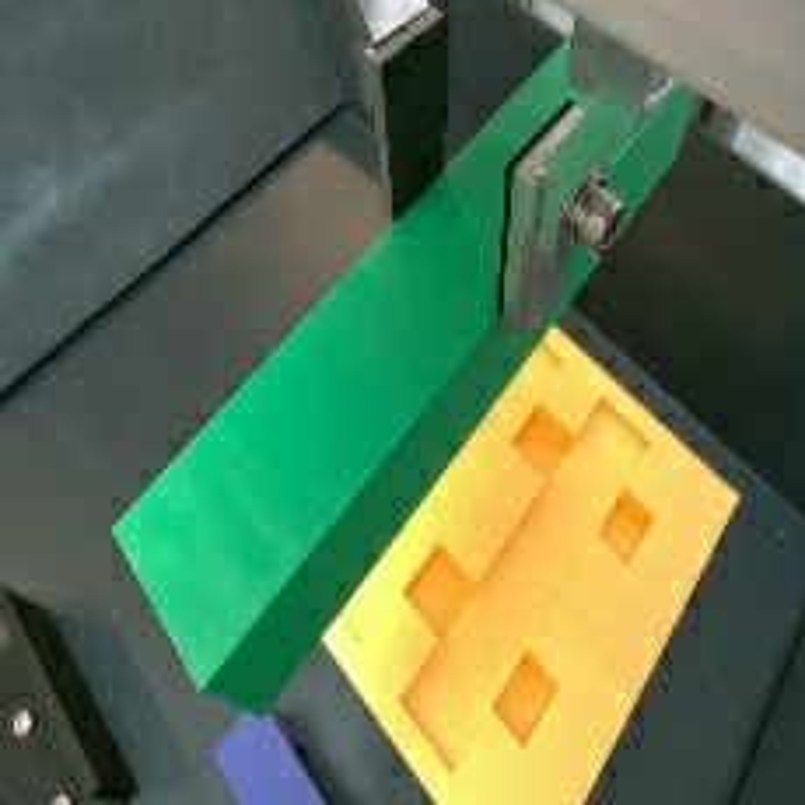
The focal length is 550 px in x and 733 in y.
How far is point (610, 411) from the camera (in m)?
0.384
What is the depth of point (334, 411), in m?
0.127
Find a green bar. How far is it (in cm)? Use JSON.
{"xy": [246, 547], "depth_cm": 11.4}
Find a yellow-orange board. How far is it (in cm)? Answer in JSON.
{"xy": [505, 642], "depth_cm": 32.7}
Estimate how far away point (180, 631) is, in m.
0.108
